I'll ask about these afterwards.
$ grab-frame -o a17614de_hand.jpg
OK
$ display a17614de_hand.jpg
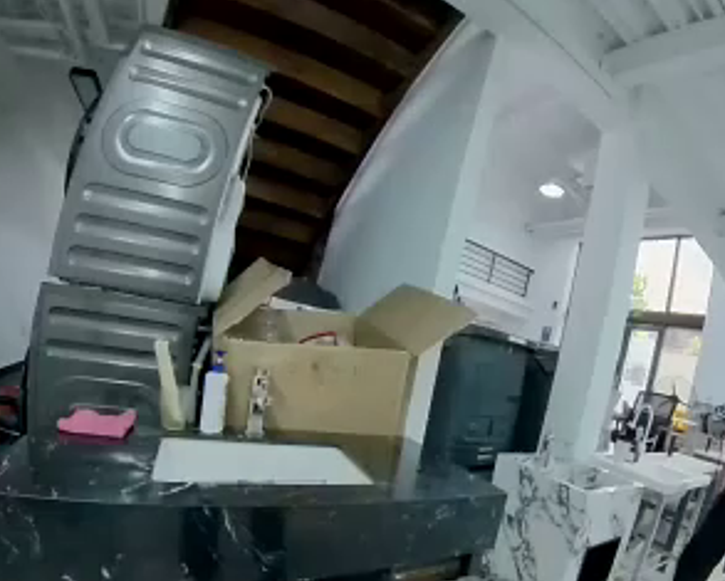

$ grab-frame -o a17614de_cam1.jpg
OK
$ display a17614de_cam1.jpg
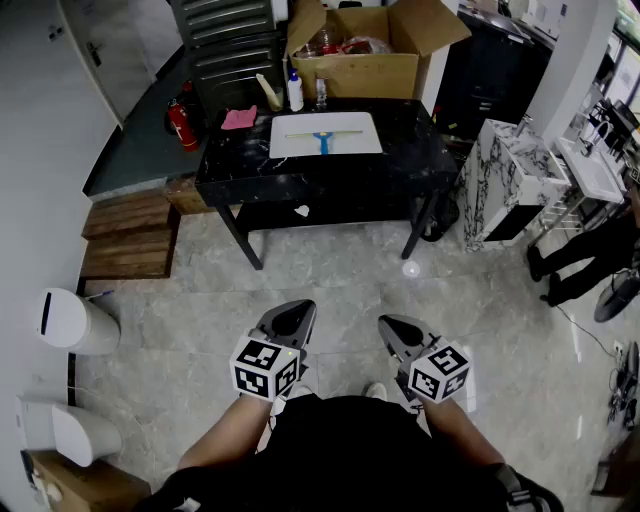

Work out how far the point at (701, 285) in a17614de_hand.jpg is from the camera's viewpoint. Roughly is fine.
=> 4.45 meters.
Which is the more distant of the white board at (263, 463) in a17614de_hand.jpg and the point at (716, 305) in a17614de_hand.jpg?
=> the point at (716, 305) in a17614de_hand.jpg
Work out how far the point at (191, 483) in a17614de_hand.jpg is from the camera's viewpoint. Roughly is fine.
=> Maybe 0.57 meters.
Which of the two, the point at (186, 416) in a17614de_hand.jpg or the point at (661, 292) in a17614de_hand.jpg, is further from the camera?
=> It's the point at (661, 292) in a17614de_hand.jpg.
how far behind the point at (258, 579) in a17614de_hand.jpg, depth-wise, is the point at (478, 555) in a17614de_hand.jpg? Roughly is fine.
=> Around 0.18 meters, I think.
